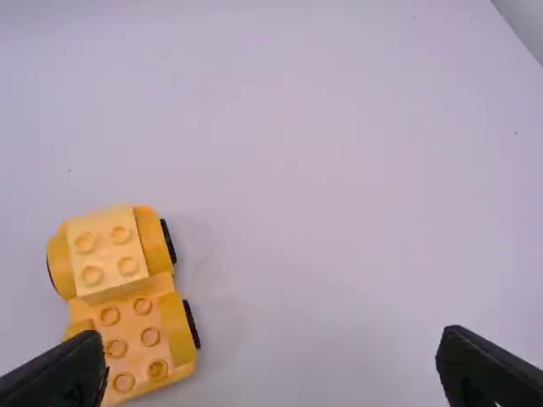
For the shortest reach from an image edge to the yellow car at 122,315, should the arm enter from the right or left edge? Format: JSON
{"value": "left"}
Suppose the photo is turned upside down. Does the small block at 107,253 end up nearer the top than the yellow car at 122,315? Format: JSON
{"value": "no"}
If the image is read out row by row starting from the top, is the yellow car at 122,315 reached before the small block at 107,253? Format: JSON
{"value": "no"}
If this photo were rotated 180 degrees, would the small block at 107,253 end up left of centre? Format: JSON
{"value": "no"}
